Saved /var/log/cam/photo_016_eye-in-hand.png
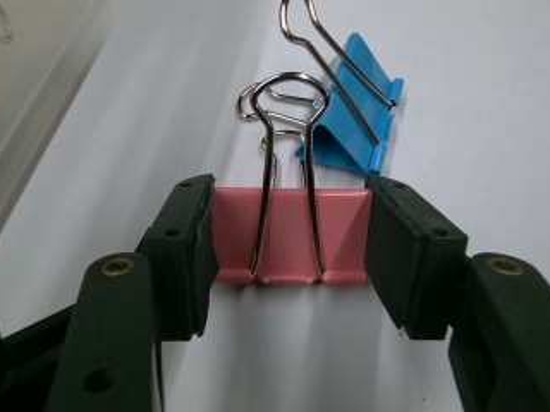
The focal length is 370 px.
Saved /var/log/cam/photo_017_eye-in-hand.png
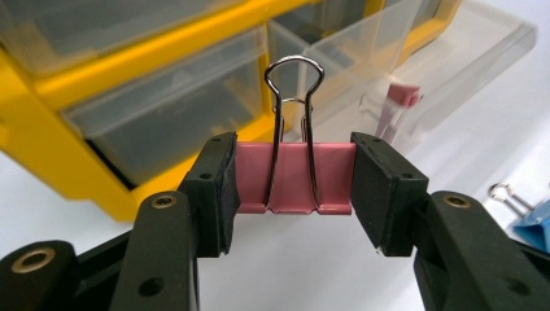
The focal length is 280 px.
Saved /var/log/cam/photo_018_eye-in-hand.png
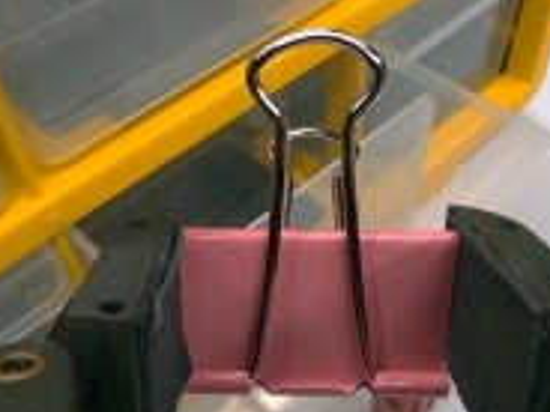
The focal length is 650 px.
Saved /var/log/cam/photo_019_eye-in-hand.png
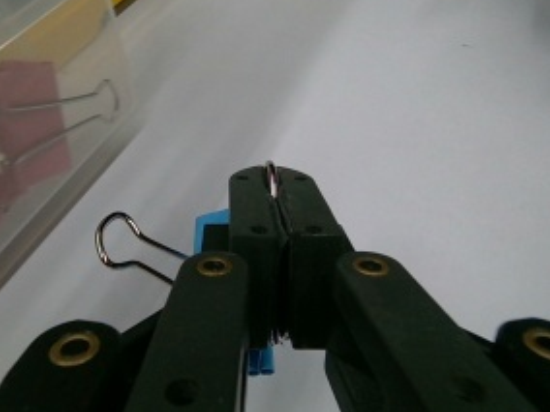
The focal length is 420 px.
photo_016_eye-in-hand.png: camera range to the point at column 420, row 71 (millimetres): 143
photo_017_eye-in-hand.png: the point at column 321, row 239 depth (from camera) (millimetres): 194
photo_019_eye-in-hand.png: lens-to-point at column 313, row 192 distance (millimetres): 105
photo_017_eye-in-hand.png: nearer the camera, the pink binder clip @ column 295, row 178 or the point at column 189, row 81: pink binder clip @ column 295, row 178
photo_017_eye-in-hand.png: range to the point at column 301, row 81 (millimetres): 179
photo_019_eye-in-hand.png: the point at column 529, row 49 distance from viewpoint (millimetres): 246
